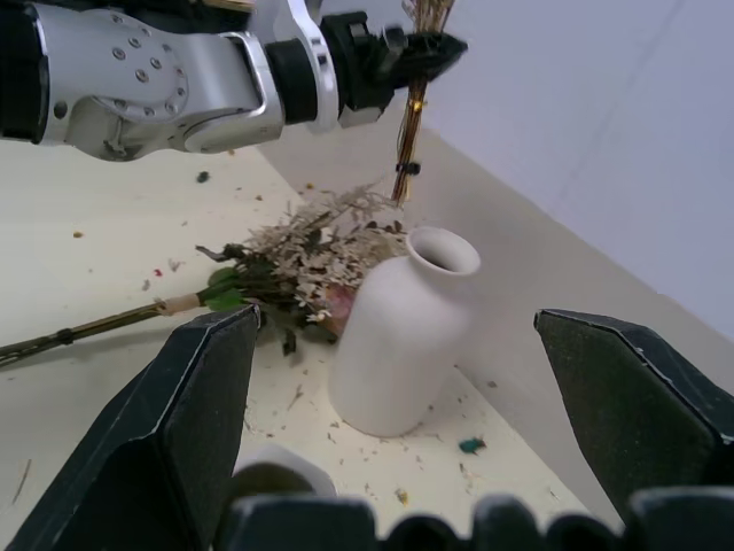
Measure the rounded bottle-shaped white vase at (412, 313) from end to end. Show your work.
Actual size ≈ 14.7 cm
Edges: (364, 430), (447, 231)
Size in the image = √((447 - 364)² + (430 - 231)²) = 216 px
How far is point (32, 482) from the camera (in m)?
0.233
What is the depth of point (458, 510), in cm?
29.3
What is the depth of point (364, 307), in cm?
28.3
